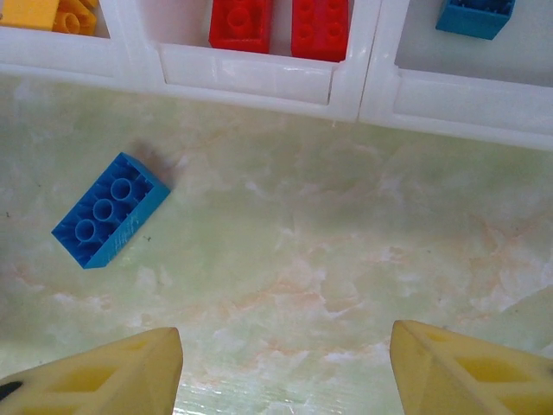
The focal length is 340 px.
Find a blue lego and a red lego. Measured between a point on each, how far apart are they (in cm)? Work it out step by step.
Blue lego: at (125, 194), depth: about 20.1 cm
Red lego: at (240, 22), depth: about 19.5 cm
Difference across the image: about 12.2 cm
Depth difference = 20.1 - 19.5 = 0.6 cm
Total distance = sqrt(difference across the image^2 + depth difference^2) = sqrt(12.2^2 + 0.6^2) = 12.2 cm
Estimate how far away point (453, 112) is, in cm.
15.7
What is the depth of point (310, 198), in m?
0.201
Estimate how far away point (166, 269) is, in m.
0.209
